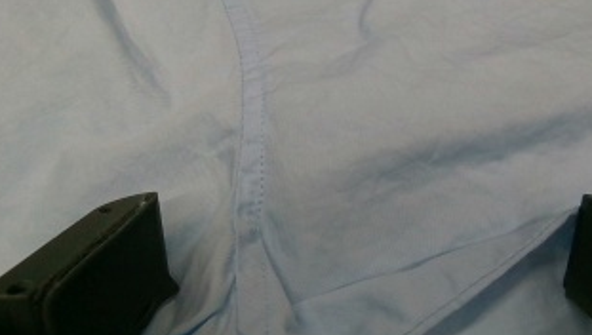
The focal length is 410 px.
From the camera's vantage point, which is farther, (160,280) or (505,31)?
(505,31)

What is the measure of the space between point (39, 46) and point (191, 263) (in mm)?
101

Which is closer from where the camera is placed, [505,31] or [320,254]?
[320,254]

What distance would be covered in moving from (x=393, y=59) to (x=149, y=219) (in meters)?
0.08

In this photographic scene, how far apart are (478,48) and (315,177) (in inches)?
2.80

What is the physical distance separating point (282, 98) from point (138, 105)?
0.04m

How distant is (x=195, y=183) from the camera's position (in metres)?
0.10

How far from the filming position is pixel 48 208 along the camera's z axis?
0.346ft

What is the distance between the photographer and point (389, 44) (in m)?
0.13

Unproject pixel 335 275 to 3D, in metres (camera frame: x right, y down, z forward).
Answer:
(0.009, 0.024, 0.089)

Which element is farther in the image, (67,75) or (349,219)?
(67,75)

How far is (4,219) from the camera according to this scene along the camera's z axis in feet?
0.35

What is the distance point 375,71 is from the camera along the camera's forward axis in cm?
12.3

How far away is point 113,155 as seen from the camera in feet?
0.35

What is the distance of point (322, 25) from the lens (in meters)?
0.14

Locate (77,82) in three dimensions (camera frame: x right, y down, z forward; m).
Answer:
(-0.065, -0.025, 0.130)

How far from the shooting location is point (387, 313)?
8.4 cm

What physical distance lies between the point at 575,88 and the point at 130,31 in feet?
0.44

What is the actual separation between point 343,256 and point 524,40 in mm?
90

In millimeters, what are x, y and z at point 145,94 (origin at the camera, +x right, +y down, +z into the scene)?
(-46, -22, 132)

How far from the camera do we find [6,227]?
0.345ft
